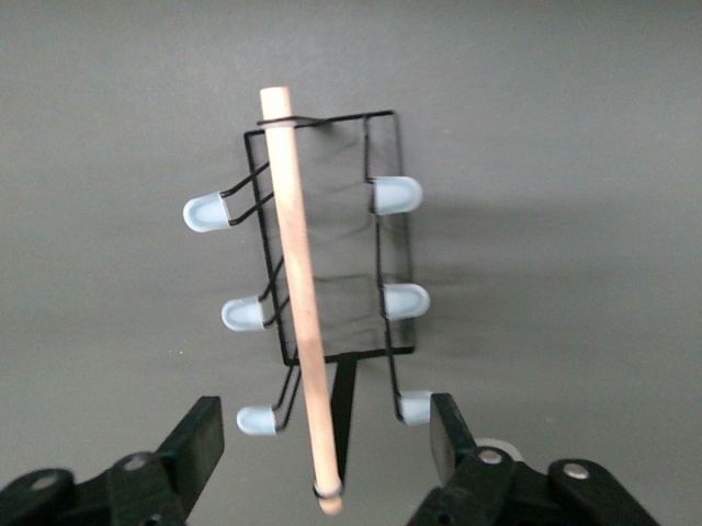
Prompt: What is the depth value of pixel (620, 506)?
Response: Estimated at 89 mm.

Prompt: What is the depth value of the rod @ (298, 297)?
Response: Estimated at 225 mm.

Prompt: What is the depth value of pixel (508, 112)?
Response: Estimated at 357 mm.

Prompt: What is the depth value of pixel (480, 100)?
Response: Estimated at 355 mm.

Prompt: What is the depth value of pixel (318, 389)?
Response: Estimated at 242 mm.

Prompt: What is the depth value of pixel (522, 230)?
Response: Estimated at 385 mm.

